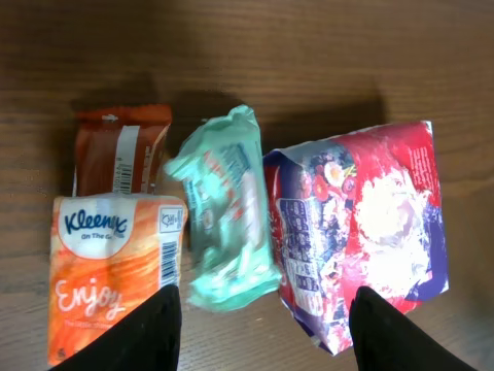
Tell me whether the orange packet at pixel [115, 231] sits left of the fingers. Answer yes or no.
Yes
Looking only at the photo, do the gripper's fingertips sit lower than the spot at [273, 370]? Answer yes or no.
No
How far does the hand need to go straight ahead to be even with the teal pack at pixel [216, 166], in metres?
0.097 metres
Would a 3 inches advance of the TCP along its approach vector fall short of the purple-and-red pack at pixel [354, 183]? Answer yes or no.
Yes
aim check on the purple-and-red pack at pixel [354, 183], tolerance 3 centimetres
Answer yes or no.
No
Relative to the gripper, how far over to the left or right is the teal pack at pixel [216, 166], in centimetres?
2.5 centimetres left
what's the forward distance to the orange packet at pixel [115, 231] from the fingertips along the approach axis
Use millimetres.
56 millimetres
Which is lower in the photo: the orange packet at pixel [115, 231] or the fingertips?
The fingertips
